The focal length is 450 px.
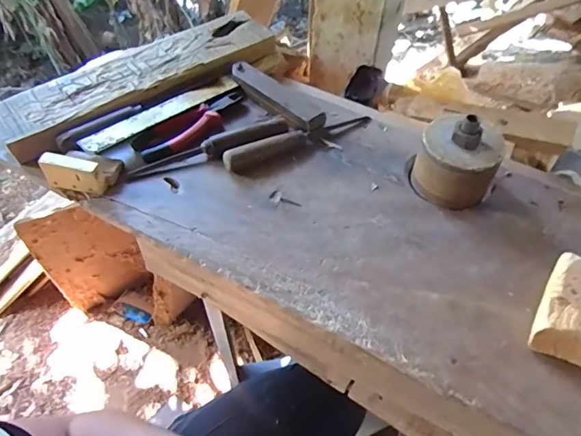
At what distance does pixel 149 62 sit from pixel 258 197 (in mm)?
321

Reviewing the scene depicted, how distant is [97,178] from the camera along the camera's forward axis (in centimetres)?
59.6

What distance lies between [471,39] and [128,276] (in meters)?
2.125

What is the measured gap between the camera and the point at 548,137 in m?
0.724

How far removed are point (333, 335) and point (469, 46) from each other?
7.432ft

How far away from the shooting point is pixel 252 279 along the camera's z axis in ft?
1.755

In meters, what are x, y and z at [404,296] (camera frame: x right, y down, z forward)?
(0.130, 0.089, 0.516)

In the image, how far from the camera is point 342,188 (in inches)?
24.42

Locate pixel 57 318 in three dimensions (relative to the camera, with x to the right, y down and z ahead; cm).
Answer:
(-72.8, 31.3, 141.4)

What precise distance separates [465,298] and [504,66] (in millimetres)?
2182

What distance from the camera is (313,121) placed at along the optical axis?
26.68 inches

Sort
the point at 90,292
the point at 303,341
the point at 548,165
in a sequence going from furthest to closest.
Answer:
the point at 90,292, the point at 548,165, the point at 303,341

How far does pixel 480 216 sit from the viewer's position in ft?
1.924

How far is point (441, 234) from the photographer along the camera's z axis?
22.44 inches

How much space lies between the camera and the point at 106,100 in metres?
0.691

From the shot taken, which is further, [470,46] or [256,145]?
[470,46]

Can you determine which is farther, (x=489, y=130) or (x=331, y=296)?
(x=489, y=130)

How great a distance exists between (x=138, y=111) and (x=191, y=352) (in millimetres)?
789

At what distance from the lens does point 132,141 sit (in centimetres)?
65.8

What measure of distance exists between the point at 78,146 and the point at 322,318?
0.412m

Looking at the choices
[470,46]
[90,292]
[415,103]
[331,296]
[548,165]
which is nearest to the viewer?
[331,296]

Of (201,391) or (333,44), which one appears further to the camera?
(201,391)

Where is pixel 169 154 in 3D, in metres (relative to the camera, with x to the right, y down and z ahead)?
(-0.176, -0.092, 0.654)
